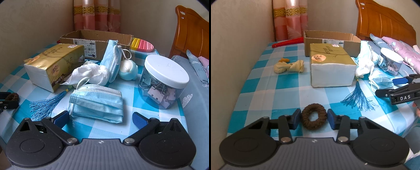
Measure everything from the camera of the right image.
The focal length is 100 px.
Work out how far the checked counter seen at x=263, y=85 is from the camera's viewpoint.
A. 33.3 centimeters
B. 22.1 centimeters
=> B. 22.1 centimeters
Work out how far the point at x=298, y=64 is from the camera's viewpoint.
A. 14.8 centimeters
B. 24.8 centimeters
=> B. 24.8 centimeters
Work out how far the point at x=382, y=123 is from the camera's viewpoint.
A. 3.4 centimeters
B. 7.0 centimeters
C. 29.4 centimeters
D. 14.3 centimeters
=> D. 14.3 centimeters
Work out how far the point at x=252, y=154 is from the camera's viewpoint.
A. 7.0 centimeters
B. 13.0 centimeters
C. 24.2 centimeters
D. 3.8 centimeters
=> D. 3.8 centimeters
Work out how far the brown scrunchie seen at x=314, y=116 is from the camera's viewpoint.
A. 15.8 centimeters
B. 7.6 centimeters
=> A. 15.8 centimeters
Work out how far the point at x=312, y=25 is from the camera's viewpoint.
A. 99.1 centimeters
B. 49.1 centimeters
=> A. 99.1 centimeters
